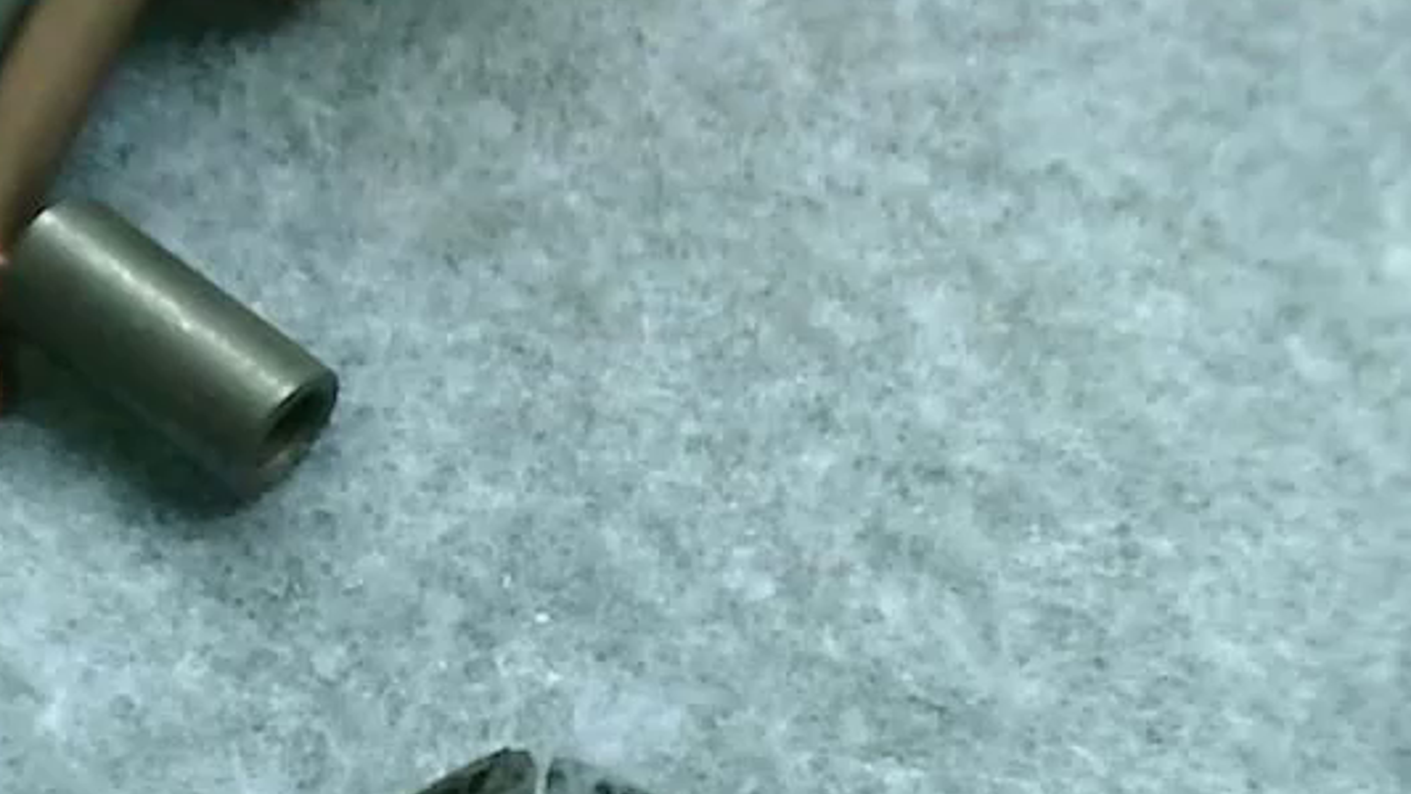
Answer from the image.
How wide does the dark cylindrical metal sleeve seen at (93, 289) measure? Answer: about 1.6 centimetres
